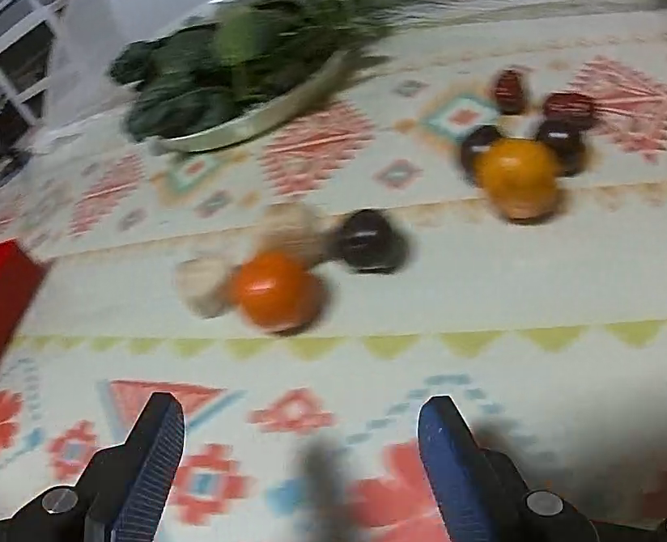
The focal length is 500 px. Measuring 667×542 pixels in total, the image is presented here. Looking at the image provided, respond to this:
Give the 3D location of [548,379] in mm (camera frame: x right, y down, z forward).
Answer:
(71, 36, 151)

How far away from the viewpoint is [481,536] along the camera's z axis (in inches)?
2.92

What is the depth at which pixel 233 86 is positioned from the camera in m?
0.33

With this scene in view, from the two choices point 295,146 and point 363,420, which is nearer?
point 363,420

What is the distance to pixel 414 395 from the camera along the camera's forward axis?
0.545 feet

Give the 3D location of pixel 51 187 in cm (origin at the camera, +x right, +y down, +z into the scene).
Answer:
(-27.9, -8.4, 43.3)

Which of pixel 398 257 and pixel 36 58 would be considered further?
pixel 36 58

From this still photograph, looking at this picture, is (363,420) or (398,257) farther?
(398,257)

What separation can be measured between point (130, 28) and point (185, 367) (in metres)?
0.46

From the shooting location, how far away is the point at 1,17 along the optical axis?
1184mm

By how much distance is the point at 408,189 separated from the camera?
0.24 m

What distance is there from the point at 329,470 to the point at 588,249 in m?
0.13

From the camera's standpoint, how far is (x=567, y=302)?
167 mm

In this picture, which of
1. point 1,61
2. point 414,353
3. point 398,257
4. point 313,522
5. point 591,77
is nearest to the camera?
point 313,522

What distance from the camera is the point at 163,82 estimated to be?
31.2cm

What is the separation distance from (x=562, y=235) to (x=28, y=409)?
10.91 inches

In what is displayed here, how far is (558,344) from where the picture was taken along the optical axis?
15.8 centimetres

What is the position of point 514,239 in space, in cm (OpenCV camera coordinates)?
(7.4, -1.3, 19.5)

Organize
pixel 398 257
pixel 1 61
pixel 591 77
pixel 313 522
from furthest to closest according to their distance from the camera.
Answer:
pixel 1 61, pixel 591 77, pixel 398 257, pixel 313 522

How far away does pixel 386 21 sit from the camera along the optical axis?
0.37 metres

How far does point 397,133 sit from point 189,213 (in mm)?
133

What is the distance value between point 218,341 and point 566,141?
0.18m

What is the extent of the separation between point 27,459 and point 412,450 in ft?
0.62
